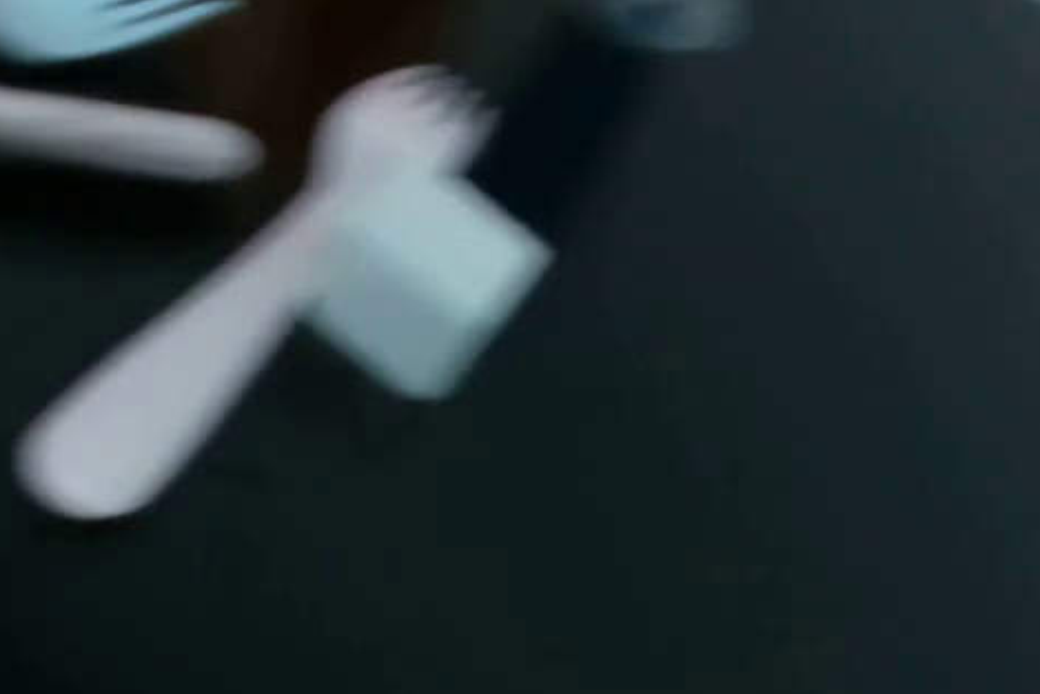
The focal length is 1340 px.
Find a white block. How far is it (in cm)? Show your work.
Position in the image: (426, 267)
Edge pixels: (354, 360), (482, 195)
Span in pixels = √((482 − 354)² + (360 − 195)²) = 209 px
Actual span ≈ 4.2 cm
Distance from the camera = focal length × actual span / span in pixels = 1340 × 4.2 / 209 = 26.9 cm
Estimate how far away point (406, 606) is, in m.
0.259
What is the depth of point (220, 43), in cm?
30.9
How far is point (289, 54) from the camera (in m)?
0.315
